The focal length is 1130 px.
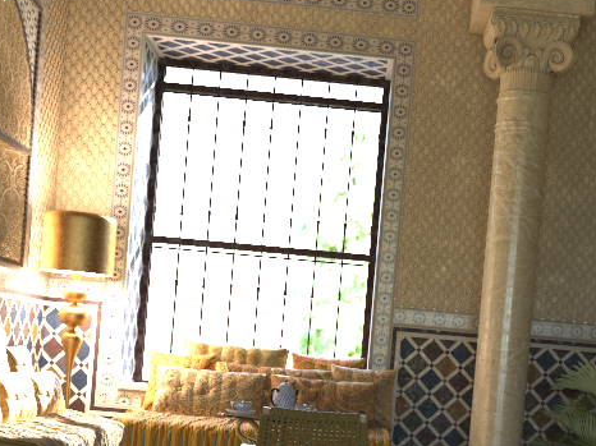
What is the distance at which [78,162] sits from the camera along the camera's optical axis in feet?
43.6

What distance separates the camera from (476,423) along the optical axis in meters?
11.9

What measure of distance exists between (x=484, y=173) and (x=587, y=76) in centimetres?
164

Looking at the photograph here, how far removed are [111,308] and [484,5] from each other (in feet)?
17.3

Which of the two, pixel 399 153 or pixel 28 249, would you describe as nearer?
pixel 28 249

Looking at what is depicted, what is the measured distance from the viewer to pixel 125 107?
524 inches

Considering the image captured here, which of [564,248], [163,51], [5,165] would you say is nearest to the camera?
[5,165]

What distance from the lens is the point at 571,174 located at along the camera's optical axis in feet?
42.7

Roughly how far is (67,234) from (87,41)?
2548 millimetres

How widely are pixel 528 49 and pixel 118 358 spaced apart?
18.6 feet

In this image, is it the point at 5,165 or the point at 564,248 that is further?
the point at 564,248

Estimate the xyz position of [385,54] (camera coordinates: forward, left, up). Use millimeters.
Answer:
(13265, -1011, 1899)

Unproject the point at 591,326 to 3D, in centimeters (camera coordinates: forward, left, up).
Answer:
(1278, -337, -117)

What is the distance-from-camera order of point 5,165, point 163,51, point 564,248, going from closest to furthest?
1. point 5,165
2. point 564,248
3. point 163,51

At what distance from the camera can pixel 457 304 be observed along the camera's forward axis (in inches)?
508

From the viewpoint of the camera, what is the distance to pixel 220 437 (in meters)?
11.5

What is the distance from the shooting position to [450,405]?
1275 centimetres

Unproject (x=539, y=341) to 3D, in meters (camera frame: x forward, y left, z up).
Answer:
(12.79, -2.76, -1.34)

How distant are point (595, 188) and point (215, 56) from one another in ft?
15.6

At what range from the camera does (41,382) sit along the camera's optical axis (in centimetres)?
1023

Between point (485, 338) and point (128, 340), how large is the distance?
13.9 ft

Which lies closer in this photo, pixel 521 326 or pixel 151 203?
pixel 521 326

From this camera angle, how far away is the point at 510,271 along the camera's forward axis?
12.0m
